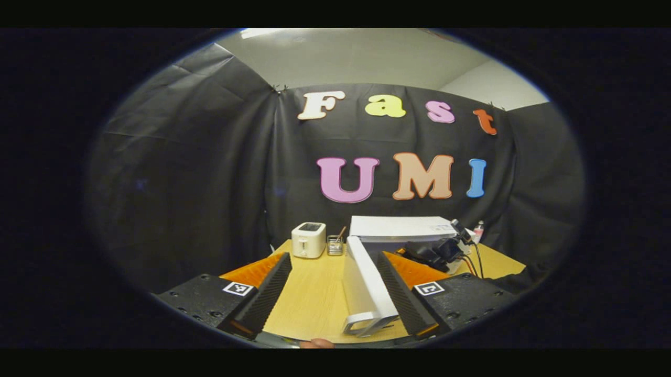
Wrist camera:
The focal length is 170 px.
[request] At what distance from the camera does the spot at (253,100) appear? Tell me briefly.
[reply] Approximately 69.8 cm.
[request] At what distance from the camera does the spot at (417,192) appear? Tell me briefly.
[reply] Approximately 80.3 cm.
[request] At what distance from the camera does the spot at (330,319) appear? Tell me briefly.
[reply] Approximately 33.1 cm.
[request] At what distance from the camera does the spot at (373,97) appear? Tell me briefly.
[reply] Approximately 74.7 cm.
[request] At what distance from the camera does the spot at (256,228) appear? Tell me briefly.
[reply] Approximately 84.9 cm.
